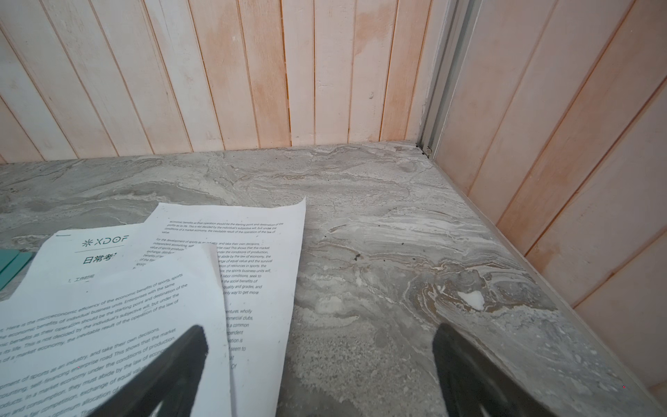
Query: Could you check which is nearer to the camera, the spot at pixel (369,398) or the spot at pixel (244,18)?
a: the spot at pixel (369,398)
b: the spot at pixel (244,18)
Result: a
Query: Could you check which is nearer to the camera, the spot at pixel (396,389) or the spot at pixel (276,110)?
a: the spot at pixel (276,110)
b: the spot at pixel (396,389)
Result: b
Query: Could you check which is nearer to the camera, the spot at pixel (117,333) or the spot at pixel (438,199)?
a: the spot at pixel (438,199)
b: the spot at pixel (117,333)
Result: b
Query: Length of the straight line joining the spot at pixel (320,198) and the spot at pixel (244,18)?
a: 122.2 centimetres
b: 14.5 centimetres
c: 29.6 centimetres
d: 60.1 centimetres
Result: c
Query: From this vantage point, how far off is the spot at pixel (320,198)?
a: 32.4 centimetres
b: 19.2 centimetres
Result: a
